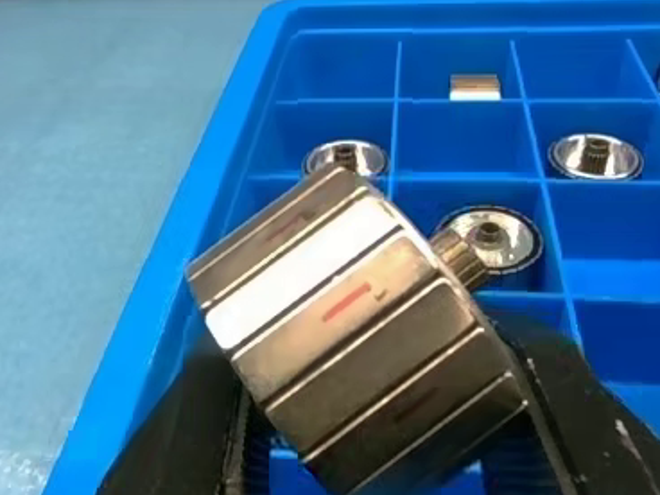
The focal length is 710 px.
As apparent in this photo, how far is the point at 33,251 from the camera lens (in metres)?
0.293

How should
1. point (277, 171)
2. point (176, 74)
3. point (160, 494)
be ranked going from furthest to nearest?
point (176, 74), point (277, 171), point (160, 494)

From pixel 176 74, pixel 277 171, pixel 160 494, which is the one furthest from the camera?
pixel 176 74

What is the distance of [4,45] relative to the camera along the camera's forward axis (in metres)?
0.465

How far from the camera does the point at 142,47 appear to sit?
1.478 ft

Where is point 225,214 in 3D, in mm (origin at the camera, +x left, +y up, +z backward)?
(33, 10, -218)

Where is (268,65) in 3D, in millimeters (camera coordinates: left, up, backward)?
(25, 73, -281)

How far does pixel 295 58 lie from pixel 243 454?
0.917 ft

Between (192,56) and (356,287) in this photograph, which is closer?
(356,287)

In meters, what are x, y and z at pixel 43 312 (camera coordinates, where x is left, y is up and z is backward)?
(0.110, -0.026, -0.264)

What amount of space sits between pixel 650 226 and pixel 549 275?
5.4cm

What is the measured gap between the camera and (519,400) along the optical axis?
7.4 cm

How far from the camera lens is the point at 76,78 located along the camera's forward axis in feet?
1.380

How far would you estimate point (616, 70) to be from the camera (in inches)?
12.75

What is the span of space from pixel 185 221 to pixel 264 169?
0.072m

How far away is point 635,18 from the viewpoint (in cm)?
31.7

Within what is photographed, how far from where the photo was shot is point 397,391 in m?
0.072

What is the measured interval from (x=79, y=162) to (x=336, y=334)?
1.003ft

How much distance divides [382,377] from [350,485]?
1.2 centimetres

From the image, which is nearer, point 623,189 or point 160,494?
point 160,494

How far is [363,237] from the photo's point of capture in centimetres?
7.7

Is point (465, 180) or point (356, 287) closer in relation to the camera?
point (356, 287)

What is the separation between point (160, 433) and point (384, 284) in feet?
0.091
